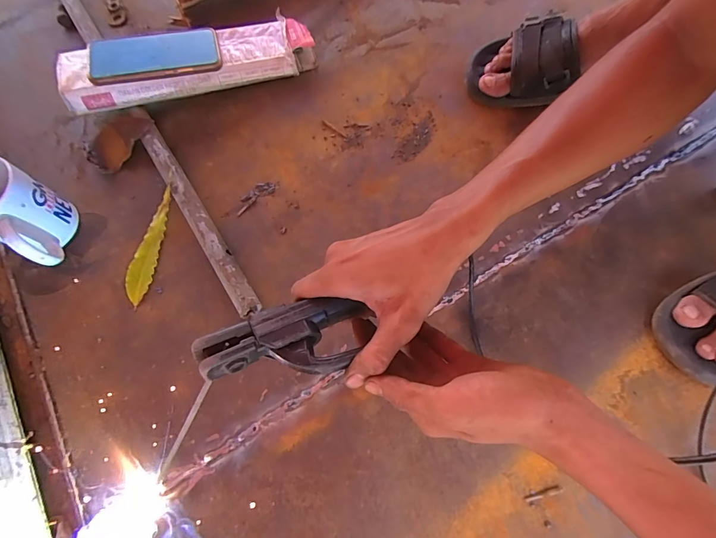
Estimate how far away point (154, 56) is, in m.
0.501
